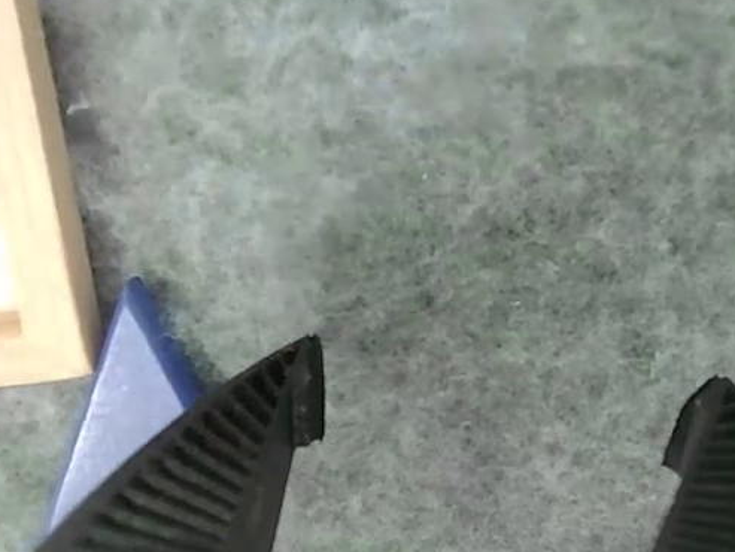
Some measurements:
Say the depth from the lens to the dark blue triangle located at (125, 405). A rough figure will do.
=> Around 13 centimetres.
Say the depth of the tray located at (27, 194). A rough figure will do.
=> Around 12 centimetres.
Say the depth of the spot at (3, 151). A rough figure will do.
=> Around 12 centimetres.
